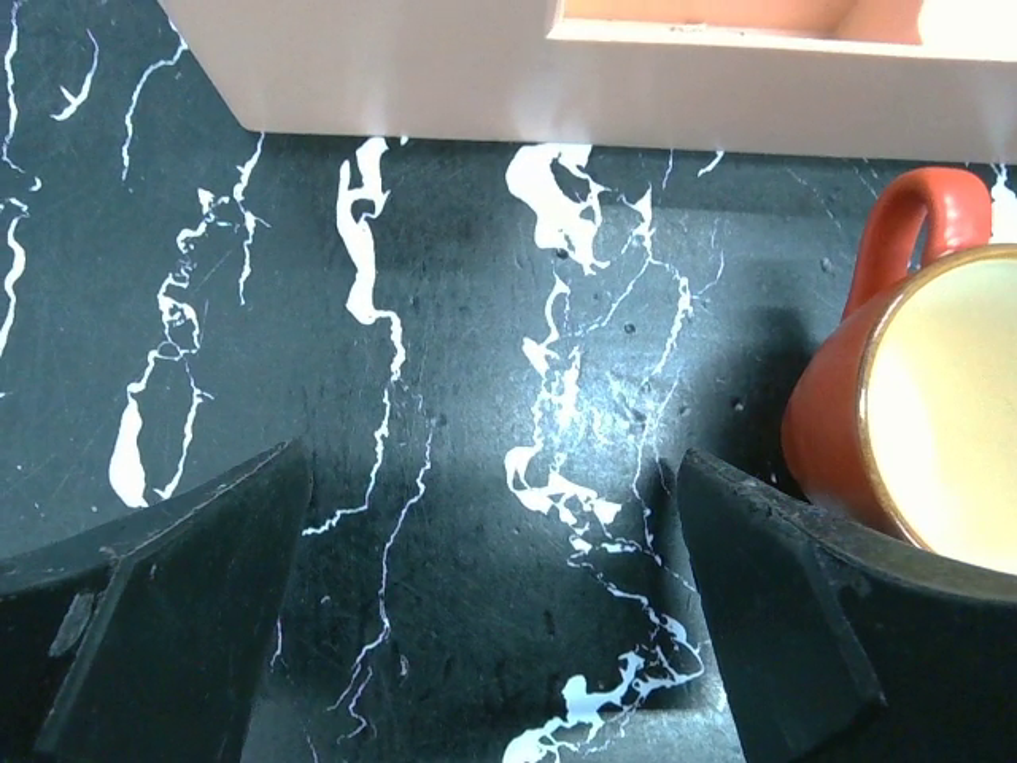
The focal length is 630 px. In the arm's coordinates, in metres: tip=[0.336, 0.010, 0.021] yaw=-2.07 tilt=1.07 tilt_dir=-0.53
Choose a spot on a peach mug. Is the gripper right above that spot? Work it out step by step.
Peach mug: at (898, 433)
Where the gripper would land: (487, 467)
Gap right in the picture ≈ 0.070 m
Gap up in the picture ≈ 0.003 m
Picture right, in the arm's axes = (cos(yaw), sin(yaw)) = (cos(-2.07), sin(-2.07)) = (-0.479, -0.878)
Picture up, in the arm's axes = (-sin(yaw), cos(yaw)) = (0.878, -0.479)
Move = gap right × picture right + gap up × picture up = 0.070 × (-0.479, -0.878) + 0.003 × (0.878, -0.479) = (-0.031, -0.063) m
New position = tip + move = (0.336, 0.010) + (-0.031, -0.063) = (0.305, -0.053) m
Length of the move = √((-0.031)² + (-0.063)²) = 0.070 m
Lined up (within 0.02 m)? 0.070 ≥ 0.02, so no
